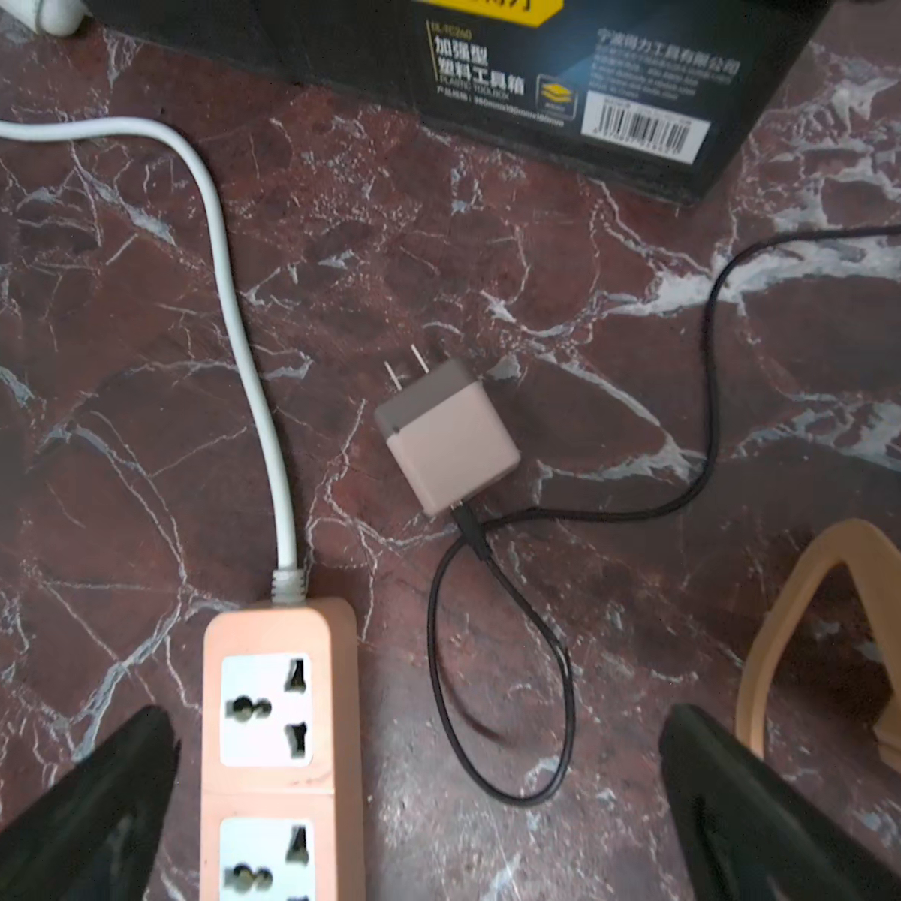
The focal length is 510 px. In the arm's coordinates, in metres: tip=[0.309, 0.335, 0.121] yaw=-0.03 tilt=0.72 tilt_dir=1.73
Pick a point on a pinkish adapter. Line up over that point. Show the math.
Pinkish adapter: at (450, 444)
Where the gripper would land: (463, 652)
Gap right in the image ≈ -0.002 m
Gap up in the image ≈ 0.071 m
Image right, in the arm's axes = (cos(yaw), sin(yaw)) = (cos(-0.03), sin(-0.03)) = (1.000, -0.030)
Image up, in the arm's axes = (-sin(yaw), cos(yaw)) = (0.030, 1.000)
Move = gap right · image right + gap up · image up = -0.002 · (1.000, -0.030) + 0.071 · (0.030, 1.000) = (0.000, 0.071) m
New position = tip + move = (0.309, 0.335) + (0.000, 0.071) = (0.309, 0.406) m
Length of the move = √(0.000² + 0.071²) = 0.071 m
Lined up before the move (within 0.02 m)? 0.071 ≥ 0.02, so no
